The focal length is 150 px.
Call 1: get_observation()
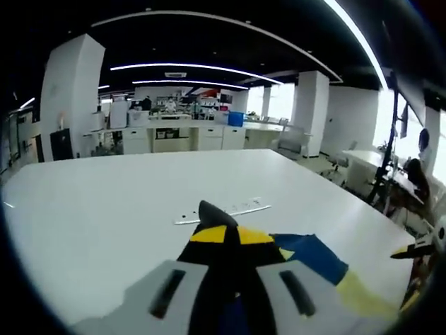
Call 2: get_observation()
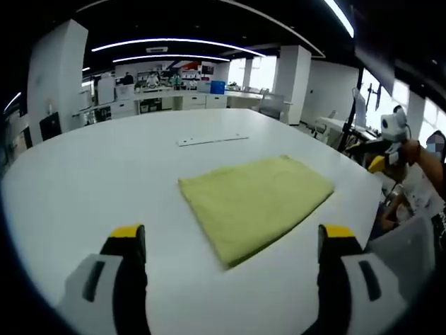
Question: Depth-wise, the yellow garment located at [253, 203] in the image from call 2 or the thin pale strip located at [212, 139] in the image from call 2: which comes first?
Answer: yellow garment

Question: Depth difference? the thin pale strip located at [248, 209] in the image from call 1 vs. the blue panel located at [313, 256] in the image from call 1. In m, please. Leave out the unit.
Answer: 0.19

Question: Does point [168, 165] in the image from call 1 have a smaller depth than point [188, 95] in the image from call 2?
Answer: Yes.

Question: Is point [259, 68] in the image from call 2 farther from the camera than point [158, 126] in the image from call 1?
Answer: Yes.

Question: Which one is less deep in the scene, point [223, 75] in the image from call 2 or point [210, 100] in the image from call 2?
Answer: point [210, 100] in the image from call 2

